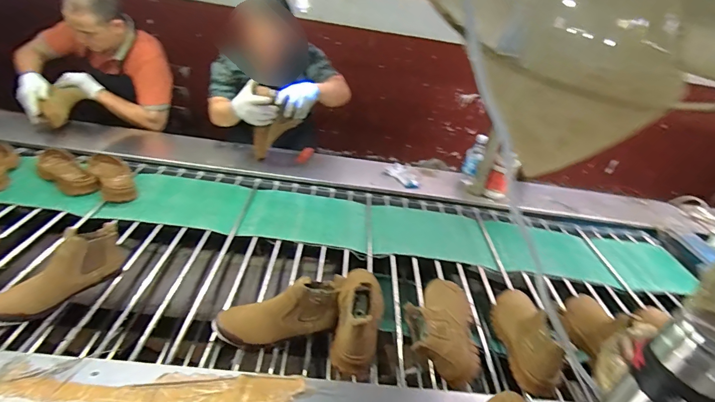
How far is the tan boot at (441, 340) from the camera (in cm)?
95.1
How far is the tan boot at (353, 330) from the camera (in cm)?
91.4
